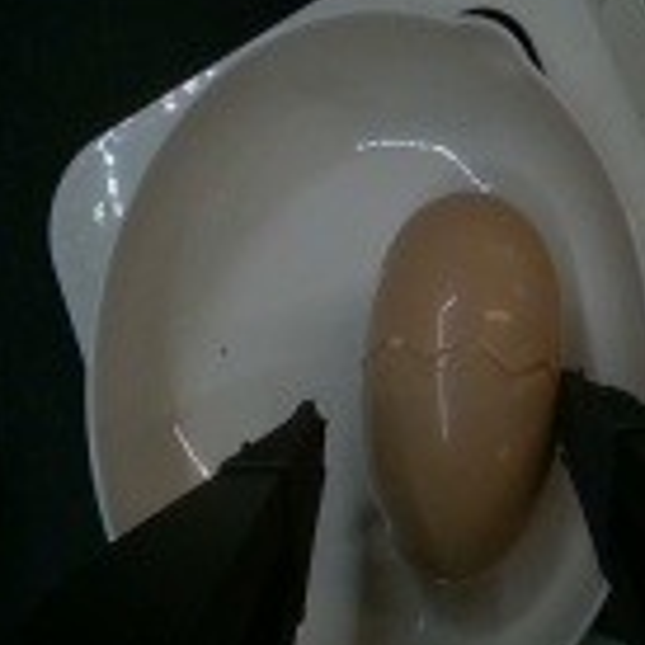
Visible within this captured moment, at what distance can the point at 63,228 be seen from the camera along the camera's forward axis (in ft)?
0.670

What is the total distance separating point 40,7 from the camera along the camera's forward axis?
22.8 cm

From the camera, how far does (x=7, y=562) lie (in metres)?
0.211

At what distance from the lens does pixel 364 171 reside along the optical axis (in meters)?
0.179

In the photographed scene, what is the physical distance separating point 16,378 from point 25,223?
0.108 ft

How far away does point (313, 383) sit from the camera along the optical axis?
0.177 meters

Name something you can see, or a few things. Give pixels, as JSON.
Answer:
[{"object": "egg", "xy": [463, 383]}]

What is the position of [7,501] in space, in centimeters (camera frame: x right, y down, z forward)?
(-8.4, 3.6, 21.3)

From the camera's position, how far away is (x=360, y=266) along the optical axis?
178 millimetres

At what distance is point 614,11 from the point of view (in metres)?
0.186

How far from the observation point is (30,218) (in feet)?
0.724

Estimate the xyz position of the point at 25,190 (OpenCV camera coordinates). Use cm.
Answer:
(-8.3, -2.8, 22.2)
